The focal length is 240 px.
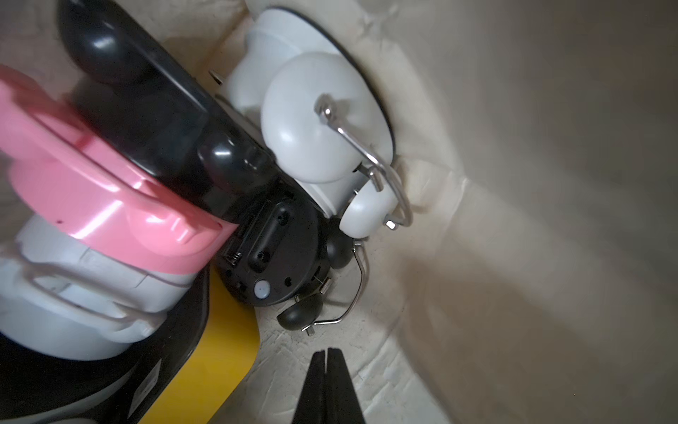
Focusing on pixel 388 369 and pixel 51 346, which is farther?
pixel 388 369

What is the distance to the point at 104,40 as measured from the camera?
8.0 centimetres

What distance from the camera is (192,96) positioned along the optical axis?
0.289 feet

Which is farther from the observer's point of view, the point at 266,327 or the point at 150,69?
the point at 266,327

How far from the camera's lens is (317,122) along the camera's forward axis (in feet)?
0.309

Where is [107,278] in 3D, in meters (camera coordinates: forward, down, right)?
(0.124, 0.027, -0.116)

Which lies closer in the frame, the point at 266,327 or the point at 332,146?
the point at 332,146

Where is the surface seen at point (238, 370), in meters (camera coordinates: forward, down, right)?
(0.156, 0.090, -0.060)

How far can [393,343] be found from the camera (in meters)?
0.179

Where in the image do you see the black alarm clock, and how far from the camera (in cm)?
(271, 253), 18.2 cm

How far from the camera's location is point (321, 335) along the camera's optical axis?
0.653 ft

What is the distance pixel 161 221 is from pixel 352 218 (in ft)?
0.299

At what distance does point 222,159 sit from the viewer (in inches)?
3.86

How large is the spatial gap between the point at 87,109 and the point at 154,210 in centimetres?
4.6

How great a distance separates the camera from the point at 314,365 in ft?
0.267

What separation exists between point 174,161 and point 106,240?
4.1 centimetres

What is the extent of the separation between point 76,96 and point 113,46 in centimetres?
3.5

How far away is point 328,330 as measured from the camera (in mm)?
198
